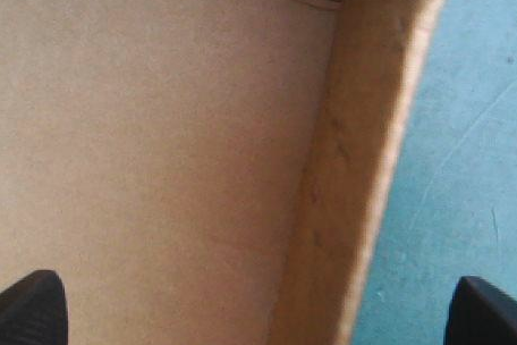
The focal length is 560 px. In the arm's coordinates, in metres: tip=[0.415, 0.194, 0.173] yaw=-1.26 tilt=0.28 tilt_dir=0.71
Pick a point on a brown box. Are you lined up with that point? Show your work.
Brown box: pixel (170, 134)
Where the gripper would land: (279, 231)
Offset right in the image ≈ -0.040 m
Offset up in the image ≈ 0.035 m
Image right, in the arm's axes = (cos(yaw), sin(yaw)) = (cos(-1.26), sin(-1.26)) = (0.306, -0.952)
Image up, in the arm's axes = (-sin(yaw), cos(yaw)) = (0.952, 0.306)
Move = offset right · image right + offset up · image up = -0.040 · (0.306, -0.952) + 0.035 · (0.952, 0.306) = (0.021, 0.049) m
Target = tip + move = (0.415, 0.194) + (0.021, 0.049) = (0.436, 0.243) m
Distance to move = √(0.021² + 0.049²) = 0.053 m
Lined up (within 0.02 m)? 0.053 ≥ 0.02, so no
